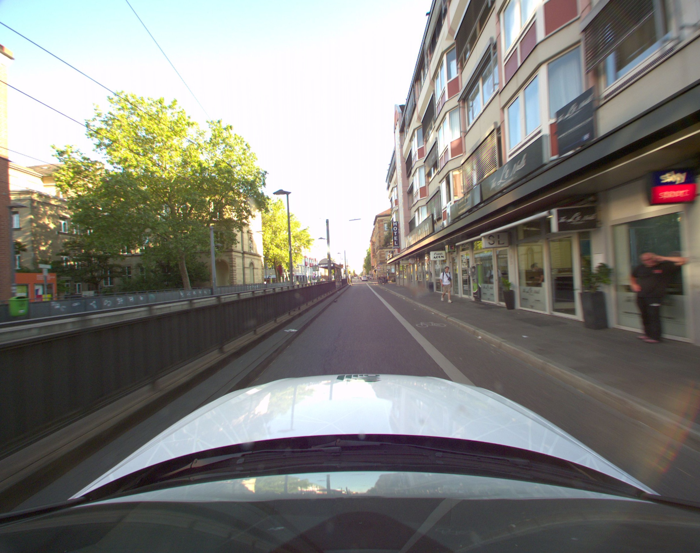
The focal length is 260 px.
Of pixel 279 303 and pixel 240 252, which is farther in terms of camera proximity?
pixel 240 252

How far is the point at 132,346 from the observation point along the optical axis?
2.70m

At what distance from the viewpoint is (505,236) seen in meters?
9.15

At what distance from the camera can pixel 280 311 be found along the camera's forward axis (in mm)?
7695

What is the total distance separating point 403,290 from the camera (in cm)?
2378

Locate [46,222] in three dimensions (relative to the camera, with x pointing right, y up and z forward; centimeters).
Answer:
(-3772, 631, 3198)

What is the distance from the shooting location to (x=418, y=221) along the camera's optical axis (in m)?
21.1

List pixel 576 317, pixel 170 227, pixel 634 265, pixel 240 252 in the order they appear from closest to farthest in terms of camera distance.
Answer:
pixel 634 265 < pixel 576 317 < pixel 170 227 < pixel 240 252

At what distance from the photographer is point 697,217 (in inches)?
162

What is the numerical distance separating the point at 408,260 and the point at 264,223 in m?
40.5

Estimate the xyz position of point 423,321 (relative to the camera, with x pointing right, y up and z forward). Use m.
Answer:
(2.25, -1.51, 8.61)

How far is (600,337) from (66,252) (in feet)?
151

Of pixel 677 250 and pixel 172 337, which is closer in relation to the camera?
pixel 172 337

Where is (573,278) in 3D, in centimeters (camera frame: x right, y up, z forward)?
(545, -10, 654)

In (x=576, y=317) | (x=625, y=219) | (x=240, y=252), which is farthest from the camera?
(x=240, y=252)

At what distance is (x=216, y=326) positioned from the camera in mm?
4257

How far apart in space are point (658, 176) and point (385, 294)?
17.4 metres

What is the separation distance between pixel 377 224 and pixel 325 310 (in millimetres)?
60126

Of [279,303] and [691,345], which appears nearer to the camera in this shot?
[691,345]

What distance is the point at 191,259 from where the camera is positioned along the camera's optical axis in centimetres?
3198

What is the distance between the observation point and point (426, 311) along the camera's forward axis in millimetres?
11016

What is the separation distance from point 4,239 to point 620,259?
29826 mm

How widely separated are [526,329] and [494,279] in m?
4.75
